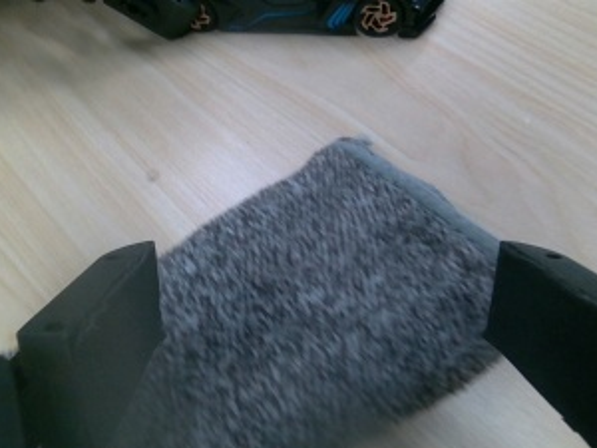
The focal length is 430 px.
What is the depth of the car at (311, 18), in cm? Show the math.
True size: about 14.5 cm
Opposite edges: (132, 18), (434, 18)
Size in the image = 434 - 132 = 302 px
Depth = focal length * true size / size in the image = 430 * 14.5 / 302 = 20.6 cm
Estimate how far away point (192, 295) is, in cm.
14.3
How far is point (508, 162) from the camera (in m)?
0.17
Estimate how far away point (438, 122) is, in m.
0.19
